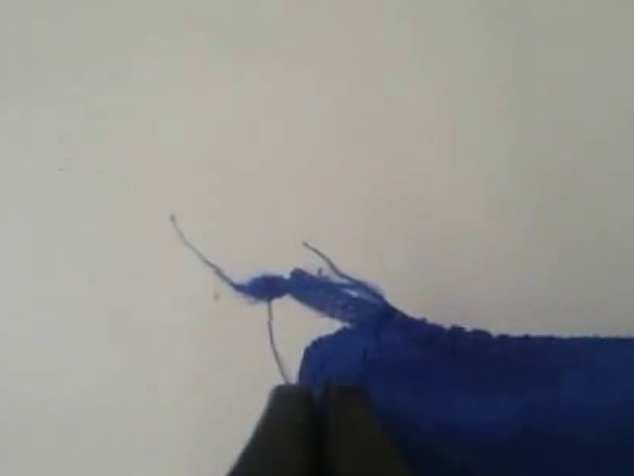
Along the camera's viewing axis, the point at <454, 132> is 25.3 cm out.
Along the depth axis, the point at <611, 54> lies beyond the point at <587, 287> by 4.2 cm.
The point at <399, 63> has a depth from the camera of 27.0 cm.
From where the picture was taken, the point at <68, 349> is about 22.4 cm away.
The image puts the point at <107, 342> at a depth of 22.5 cm.
The distance from the camera to the point at <226, 299> is 22.9 cm.
A string stretched from the point at <454, 132> to the point at <611, 54> would measure 6.2 cm.
